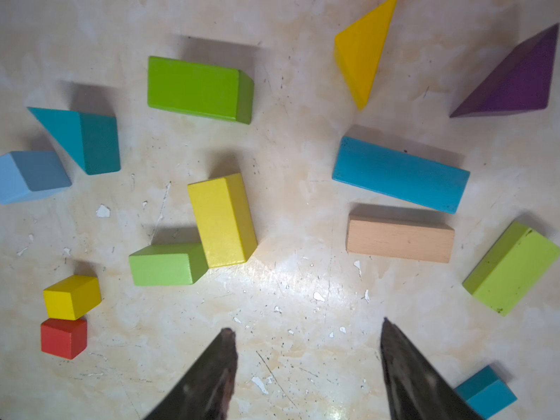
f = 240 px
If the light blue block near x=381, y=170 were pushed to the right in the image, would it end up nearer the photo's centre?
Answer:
no
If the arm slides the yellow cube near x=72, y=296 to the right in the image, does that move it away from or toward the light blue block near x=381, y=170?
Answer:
toward
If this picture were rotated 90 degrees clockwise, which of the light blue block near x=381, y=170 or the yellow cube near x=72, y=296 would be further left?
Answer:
the yellow cube
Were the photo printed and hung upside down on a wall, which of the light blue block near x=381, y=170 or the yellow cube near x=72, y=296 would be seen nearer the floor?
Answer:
the light blue block
